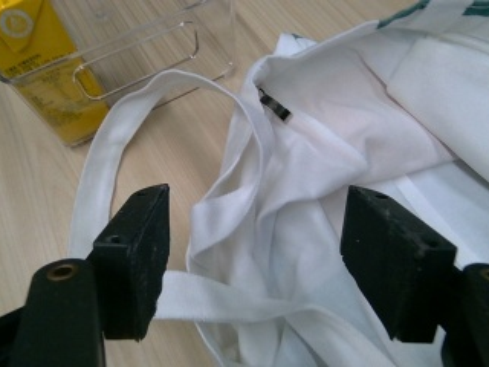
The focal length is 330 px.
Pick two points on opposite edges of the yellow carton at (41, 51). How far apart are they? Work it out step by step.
Real span ≈ 4.1 cm
Opposite edges: (7, 80), (65, 32)
Apparent span = √((65 − 7)² + (80 − 32)²) = 75 px
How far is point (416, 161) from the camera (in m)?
0.23
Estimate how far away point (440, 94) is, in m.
0.22
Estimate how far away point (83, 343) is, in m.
0.05
